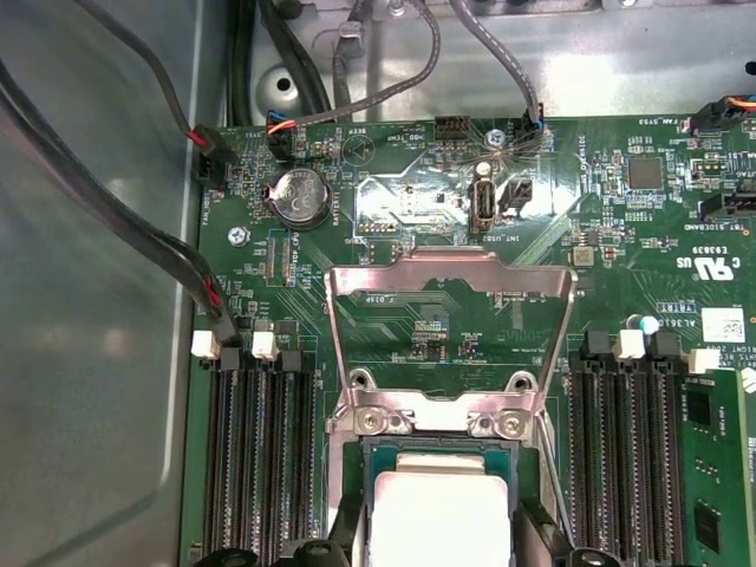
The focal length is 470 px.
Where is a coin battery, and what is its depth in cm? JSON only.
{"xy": [301, 195], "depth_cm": 16.9}
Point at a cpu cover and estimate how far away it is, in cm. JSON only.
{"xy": [449, 267], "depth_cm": 11.0}
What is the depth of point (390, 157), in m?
0.174
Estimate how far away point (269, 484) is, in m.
0.161
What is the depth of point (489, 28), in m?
0.191
